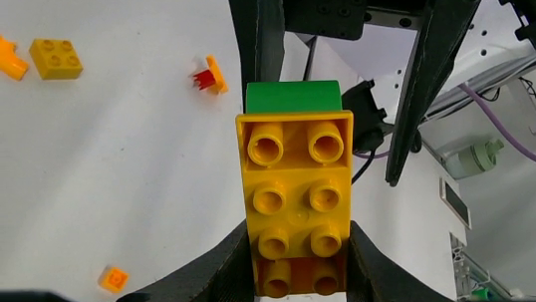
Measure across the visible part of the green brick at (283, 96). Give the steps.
True span ~ 3.0 cm
Edge pixels: (246, 98), (339, 95)
Span in the image = sqrt((339 - 246)**2 + (98 - 95)**2) = 93 px
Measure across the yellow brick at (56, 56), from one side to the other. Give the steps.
True span ~ 3.7 cm
Edge pixels: (56, 40), (56, 79)
Span in the image = 79 - 40 = 39 px
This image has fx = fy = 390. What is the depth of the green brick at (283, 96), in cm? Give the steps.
Depth = focal length * true span / span in the image = 390 * 3.0 / 93 = 12.6 cm
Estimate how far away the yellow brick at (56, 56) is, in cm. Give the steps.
Depth = focal length * true span / span in the image = 390 * 3.7 / 39 = 37.0 cm
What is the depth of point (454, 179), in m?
1.129
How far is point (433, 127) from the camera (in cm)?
108.5
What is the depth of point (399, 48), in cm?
81.4
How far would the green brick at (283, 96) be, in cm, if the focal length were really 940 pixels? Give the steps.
Depth = focal length * true span / span in the image = 940 * 3.0 / 93 = 30.3 cm
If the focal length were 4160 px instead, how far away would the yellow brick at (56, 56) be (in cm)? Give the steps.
Depth = focal length * true span / span in the image = 4160 * 3.7 / 39 = 394.7 cm
